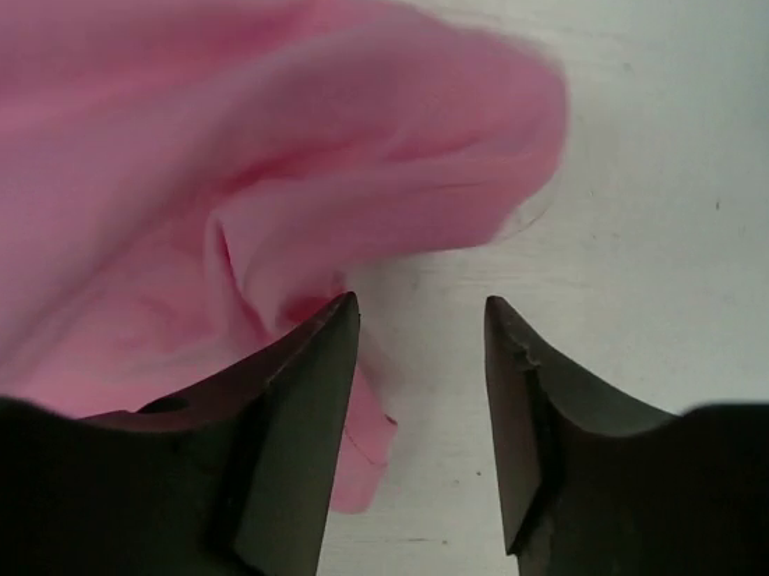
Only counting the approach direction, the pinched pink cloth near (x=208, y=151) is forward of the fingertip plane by 4.3 cm.
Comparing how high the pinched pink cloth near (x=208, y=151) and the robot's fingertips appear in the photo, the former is higher.
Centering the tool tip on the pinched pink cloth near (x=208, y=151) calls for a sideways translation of 6.4 cm left.
